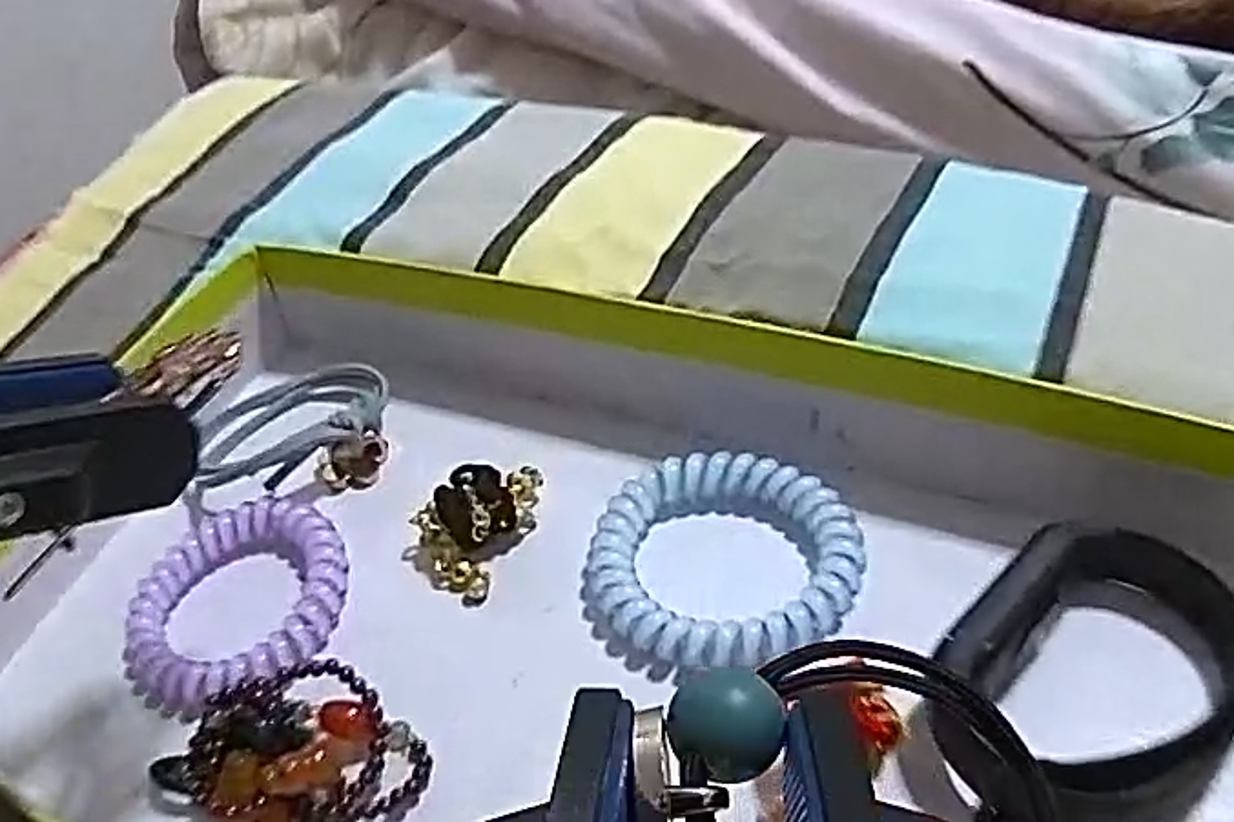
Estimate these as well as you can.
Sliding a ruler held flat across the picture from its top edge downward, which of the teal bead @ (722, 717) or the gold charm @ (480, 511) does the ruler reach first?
the gold charm

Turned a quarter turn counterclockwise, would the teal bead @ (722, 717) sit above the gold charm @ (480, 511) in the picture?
yes

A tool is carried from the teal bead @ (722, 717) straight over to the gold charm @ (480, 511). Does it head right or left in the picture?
left

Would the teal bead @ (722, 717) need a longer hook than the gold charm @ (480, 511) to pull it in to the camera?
no

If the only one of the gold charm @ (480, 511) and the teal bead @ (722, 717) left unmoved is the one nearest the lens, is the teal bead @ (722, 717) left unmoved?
yes

